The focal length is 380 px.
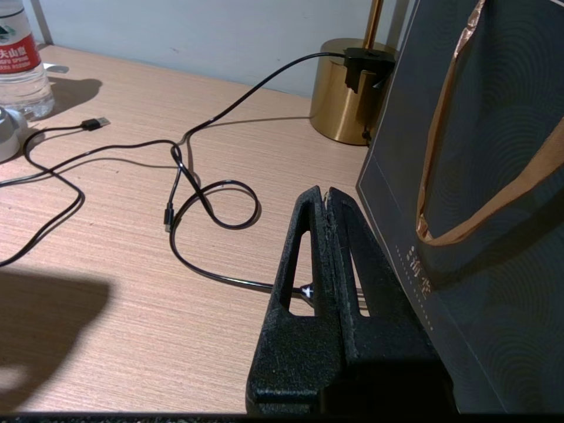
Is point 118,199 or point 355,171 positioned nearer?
point 118,199

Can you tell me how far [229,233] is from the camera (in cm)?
37.3

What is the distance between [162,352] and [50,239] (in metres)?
0.155

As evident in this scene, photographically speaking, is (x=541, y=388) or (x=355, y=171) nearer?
(x=541, y=388)

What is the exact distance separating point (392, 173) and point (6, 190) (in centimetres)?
37.5

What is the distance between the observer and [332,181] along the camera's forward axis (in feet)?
1.473

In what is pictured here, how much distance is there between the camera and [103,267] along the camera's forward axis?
330 millimetres

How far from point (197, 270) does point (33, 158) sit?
0.791ft

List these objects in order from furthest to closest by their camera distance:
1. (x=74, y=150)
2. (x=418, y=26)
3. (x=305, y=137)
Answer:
(x=305, y=137)
(x=74, y=150)
(x=418, y=26)

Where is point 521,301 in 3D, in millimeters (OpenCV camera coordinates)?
(133, 50, 206)

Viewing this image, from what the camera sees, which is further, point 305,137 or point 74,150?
point 305,137

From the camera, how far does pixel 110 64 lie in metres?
0.594

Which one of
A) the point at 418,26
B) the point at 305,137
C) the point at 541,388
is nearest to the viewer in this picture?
the point at 541,388

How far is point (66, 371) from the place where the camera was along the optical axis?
0.868ft

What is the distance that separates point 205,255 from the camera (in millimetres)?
351

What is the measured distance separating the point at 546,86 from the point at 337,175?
0.279m

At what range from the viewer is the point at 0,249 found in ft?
1.090

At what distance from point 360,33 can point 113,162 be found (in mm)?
364

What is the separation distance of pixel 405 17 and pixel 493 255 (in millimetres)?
393

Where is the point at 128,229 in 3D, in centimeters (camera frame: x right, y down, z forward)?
(-14.3, 1.7, 36.3)

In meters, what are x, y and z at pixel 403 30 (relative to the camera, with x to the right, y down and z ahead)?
(0.163, -0.241, 0.507)

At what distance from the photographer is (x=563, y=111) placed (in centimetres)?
17.9

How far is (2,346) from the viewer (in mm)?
274
